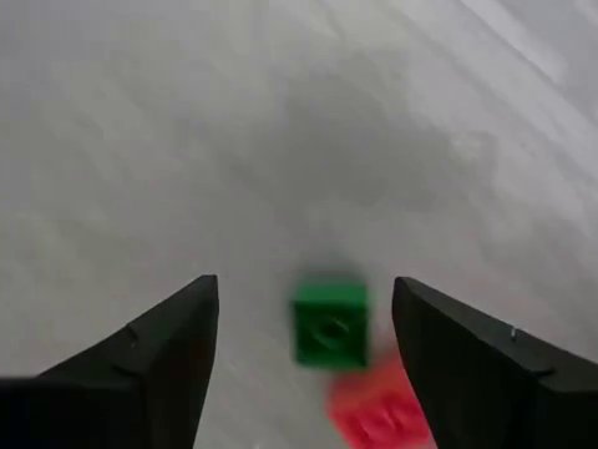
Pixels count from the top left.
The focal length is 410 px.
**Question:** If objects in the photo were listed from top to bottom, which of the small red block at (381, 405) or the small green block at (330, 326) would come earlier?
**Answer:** The small green block

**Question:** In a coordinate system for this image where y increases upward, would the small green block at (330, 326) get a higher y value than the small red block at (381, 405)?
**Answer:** Yes

